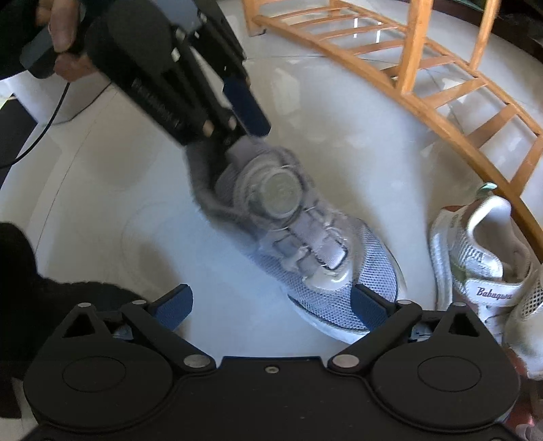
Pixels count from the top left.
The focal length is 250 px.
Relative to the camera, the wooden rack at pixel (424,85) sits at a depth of 0.287m.
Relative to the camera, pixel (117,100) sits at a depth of 0.373m.
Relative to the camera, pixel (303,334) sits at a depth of 0.179m.
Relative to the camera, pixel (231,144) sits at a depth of 0.136m.
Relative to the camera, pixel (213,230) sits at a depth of 0.225m.
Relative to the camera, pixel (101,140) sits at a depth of 0.321m.
